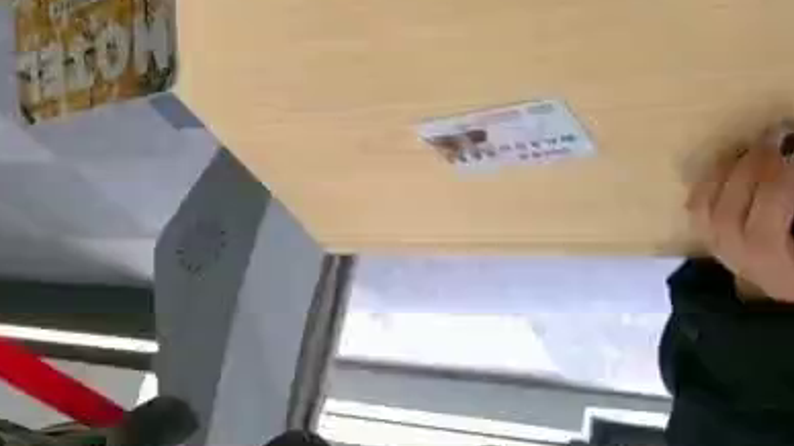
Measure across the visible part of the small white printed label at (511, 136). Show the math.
Physical size ≈ 8.3 cm
Edges: (434, 149), (584, 125)
Size in the image = √((584 - 434)² + (149 - 125)²) = 152 px
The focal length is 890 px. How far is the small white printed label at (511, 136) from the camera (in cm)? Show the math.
Depth = focal length · physical size / size in the image = 890 · 8.3 / 152 = 48.6 cm
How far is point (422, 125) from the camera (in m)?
0.478
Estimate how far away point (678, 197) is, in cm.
47.8
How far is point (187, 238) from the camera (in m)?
1.459
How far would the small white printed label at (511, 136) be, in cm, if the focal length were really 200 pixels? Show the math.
Depth = focal length · physical size / size in the image = 200 · 8.3 / 152 = 10.9 cm
